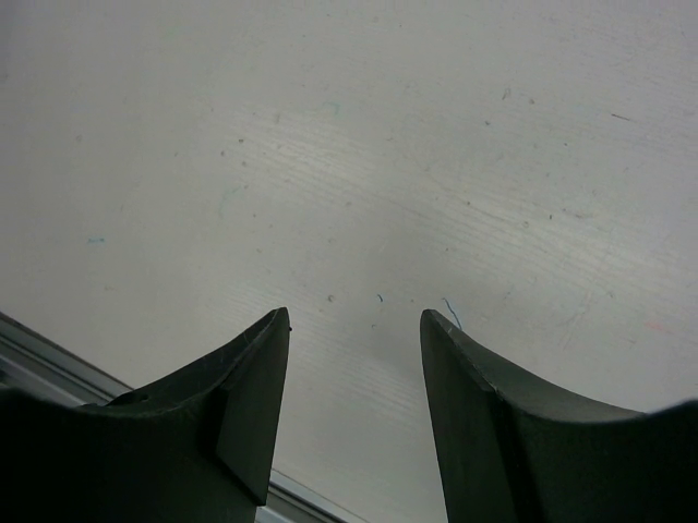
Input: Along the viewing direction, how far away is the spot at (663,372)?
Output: 22 cm
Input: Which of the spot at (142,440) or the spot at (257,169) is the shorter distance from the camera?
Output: the spot at (142,440)
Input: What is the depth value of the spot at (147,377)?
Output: 30 cm
